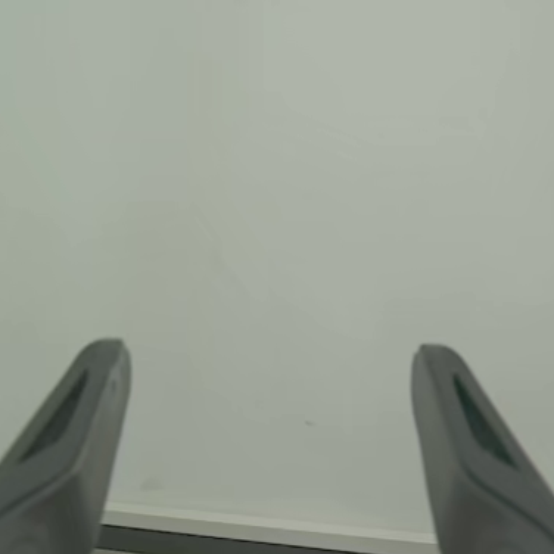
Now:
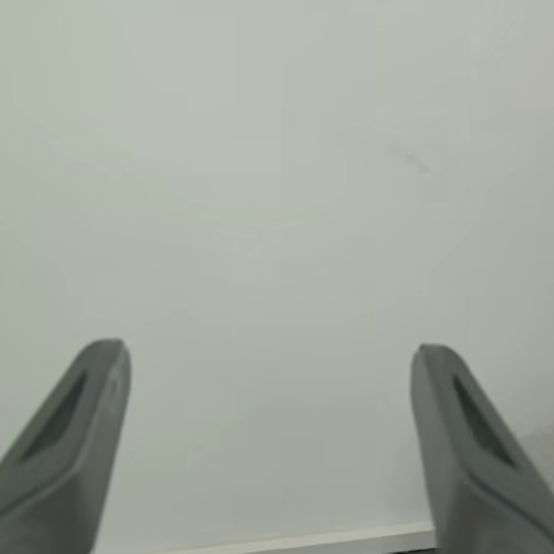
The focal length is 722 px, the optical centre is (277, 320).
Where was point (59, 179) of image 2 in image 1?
[343, 160]
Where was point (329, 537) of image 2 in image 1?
hidden
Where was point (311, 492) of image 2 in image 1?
hidden
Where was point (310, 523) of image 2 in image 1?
hidden
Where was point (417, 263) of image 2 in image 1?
out of view
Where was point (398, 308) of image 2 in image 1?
out of view
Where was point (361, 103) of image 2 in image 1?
out of view
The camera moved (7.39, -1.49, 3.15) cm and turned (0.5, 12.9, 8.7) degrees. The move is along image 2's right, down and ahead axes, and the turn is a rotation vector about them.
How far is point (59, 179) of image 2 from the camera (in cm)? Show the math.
In image 1: (343, 160)
Lens distortion: small
With the camera's turn undone = (343, 160) rotated by (-0.5, -12.9, -8.7) degrees = (156, 169)
Disparity in x = 156 - 59 = 97 px
Pixels from centre = 156 - 277 = -121 px
Depth = (focal length × move right - pixels from centre × move ahead) / disparity = (722 × 7.39 - (-121) × 3.15) / 97 = (5335.58 - (-381.15)) / 97 = 5716.73 / 97 = 58.9 cm
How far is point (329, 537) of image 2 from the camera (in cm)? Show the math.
In image 1: hidden, so can't triangulate
Estimated depth ≈ 73.5 cm
